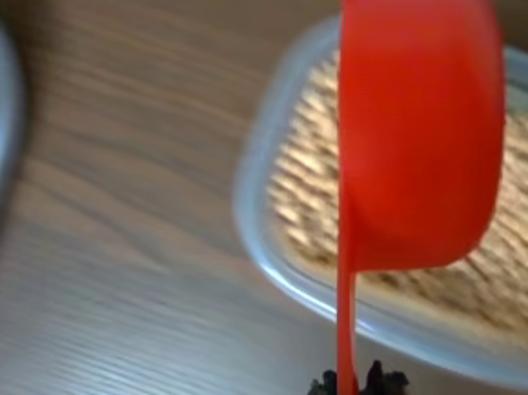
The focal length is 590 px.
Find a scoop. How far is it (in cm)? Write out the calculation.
Location: (421, 66)
Edges: (340, 204), (494, 205)
Span in the image = √((494 − 340)² + (205 − 204)²) = 154 px
True span ≈ 2.6 cm
Depth = focal length × true span / span in the image = 590 × 2.6 / 154 = 10.0 cm
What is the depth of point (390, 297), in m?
0.242
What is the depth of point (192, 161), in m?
0.301
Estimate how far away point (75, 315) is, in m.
0.304
